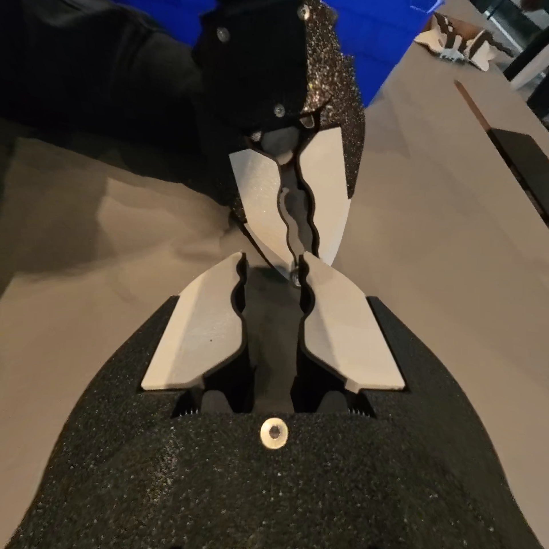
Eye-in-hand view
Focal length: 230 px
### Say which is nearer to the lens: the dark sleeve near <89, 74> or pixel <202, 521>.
Pixel <202, 521>

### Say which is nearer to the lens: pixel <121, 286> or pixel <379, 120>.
Pixel <121, 286>

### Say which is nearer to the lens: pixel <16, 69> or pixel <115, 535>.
Pixel <115, 535>

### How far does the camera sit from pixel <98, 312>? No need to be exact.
14 cm

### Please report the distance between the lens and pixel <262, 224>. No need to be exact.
15 cm

